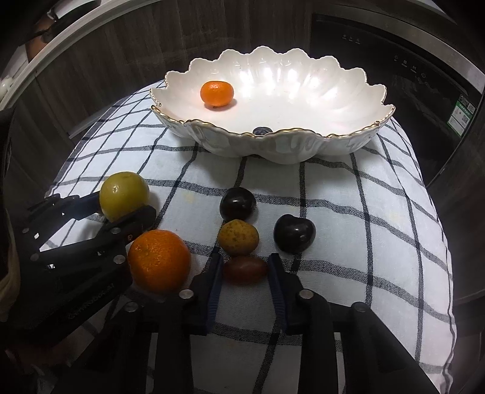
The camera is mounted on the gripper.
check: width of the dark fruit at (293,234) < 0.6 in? no
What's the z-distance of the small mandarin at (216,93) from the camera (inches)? approx. 8.1 in
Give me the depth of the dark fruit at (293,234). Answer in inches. approx. 4.6 in
